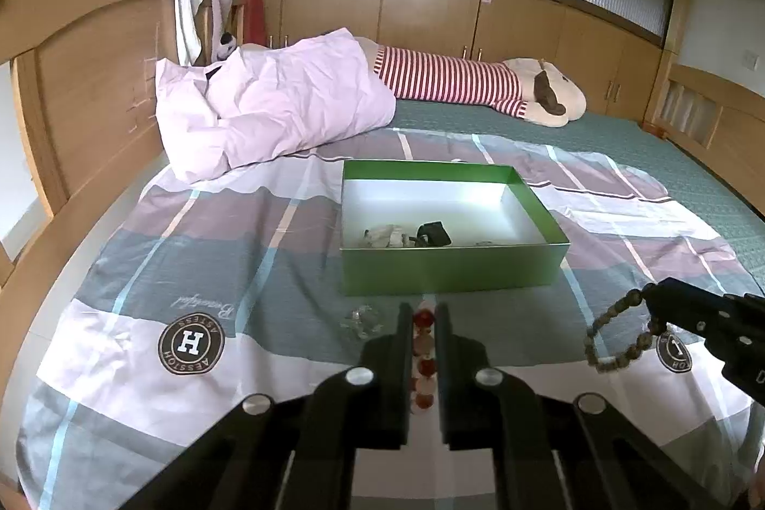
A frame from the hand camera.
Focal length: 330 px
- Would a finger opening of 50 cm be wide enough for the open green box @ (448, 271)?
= Yes
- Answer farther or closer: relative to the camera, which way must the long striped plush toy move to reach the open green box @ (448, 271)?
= closer
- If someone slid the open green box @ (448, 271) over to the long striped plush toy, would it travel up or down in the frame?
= up
